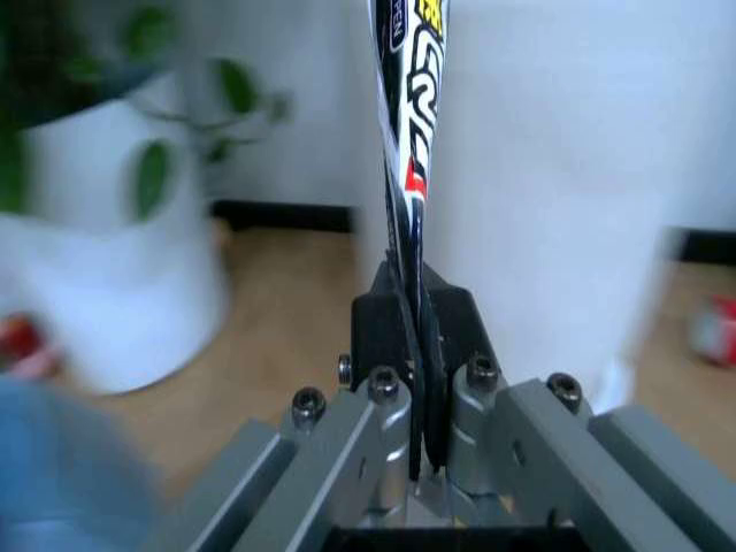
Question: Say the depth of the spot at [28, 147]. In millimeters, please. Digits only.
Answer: 462

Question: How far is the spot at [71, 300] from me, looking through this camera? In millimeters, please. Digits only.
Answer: 671

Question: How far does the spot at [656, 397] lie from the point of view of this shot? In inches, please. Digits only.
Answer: 24.9

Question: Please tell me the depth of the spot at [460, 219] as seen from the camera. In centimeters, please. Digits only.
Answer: 35.3

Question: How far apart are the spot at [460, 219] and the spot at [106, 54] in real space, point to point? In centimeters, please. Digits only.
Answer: 51.7

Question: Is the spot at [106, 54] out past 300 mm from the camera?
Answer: yes

